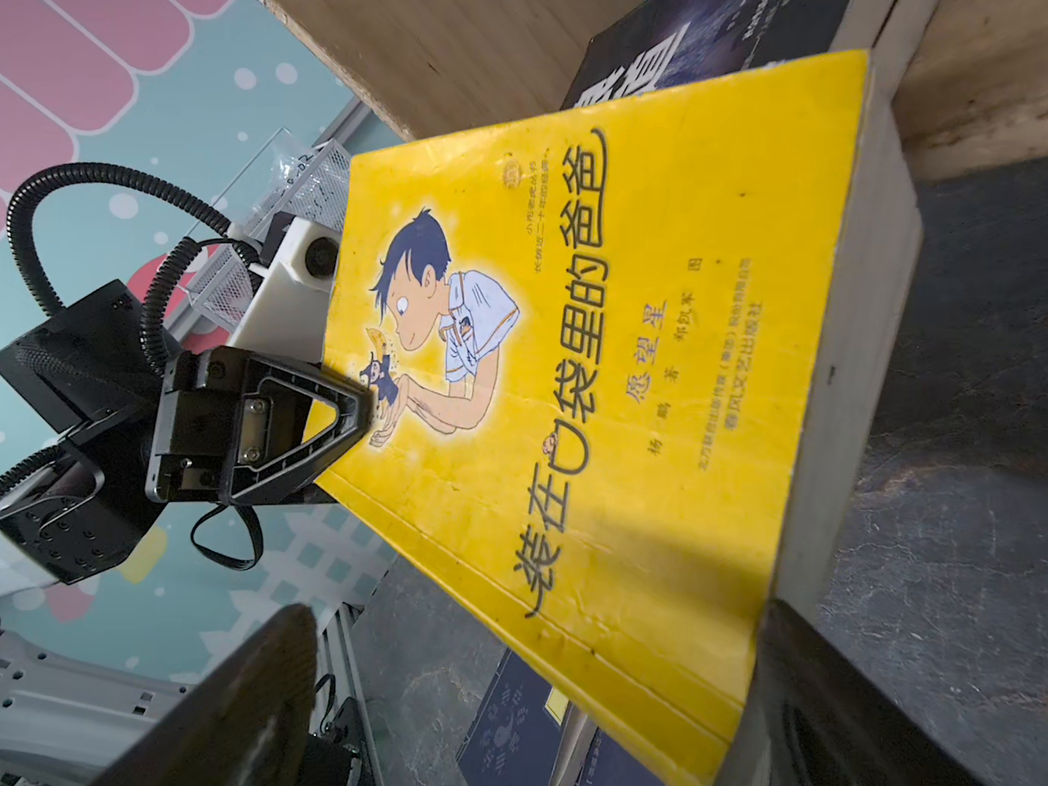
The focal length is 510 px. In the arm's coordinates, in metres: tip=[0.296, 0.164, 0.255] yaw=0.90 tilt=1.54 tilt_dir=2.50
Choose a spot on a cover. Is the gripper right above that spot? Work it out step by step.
Cover: at (752, 7)
Spot straight below the gripper: (672, 733)
Gap right in the picture: about 0.135 m
Gap up in the picture: about 0.177 m
Picture right, in the arm's axes = (cos(yaw), sin(yaw)) = (cos(0.90), sin(0.90)) = (0.622, 0.783)
Picture up, in the arm's axes = (-sin(yaw), cos(yaw)) = (-0.783, 0.622)
Move = gap right * picture right + gap up * picture up = 0.135 * (0.622, 0.783) + 0.177 * (-0.783, 0.622) = (-0.055, 0.216) m
New position = tip + move = (0.296, 0.164) + (-0.055, 0.216) = (0.241, 0.380) m
Distance to move = sqrt((-0.055)^2 + 0.216^2) = 0.223 m
Lined up (within 0.02 m)? 0.223 >= 0.02, so no
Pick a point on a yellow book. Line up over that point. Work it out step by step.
Yellow book: at (600, 277)
Spot straight below the gripper: (672, 733)
Gap right in the picture: about 0.041 m, ignoring height (the point only appears left of the landing spot because of the viewpoint)
Gap up in the picture: about 0.072 m
Picture right, in the arm's axes = (cos(yaw), sin(yaw)) = (cos(0.90), sin(0.90)) = (0.622, 0.783)
Picture up, in the arm's axes = (-sin(yaw), cos(yaw)) = (-0.783, 0.622)
Move = gap right * picture right + gap up * picture up = 0.041 * (0.622, 0.783) + 0.072 * (-0.783, 0.622) = (-0.031, 0.077) m
New position = tip + move = (0.296, 0.164) + (-0.031, 0.077) = (0.265, 0.241) m
Distance to move = sqrt((-0.031)^2 + 0.077^2) = 0.083 m
Lined up before the move (within 0.02 m)? 0.083 >= 0.02, so no
